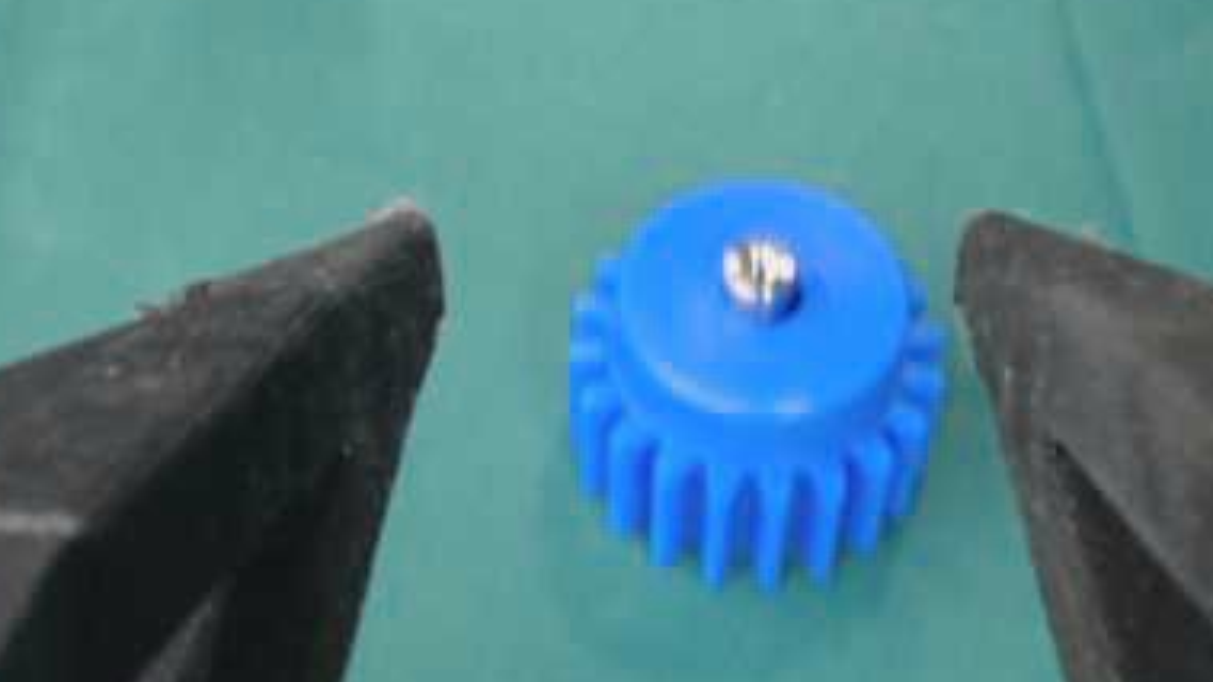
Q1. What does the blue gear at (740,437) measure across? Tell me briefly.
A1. 6.3 cm, roughly.

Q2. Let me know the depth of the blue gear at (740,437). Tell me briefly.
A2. Estimated at 33.5 cm.

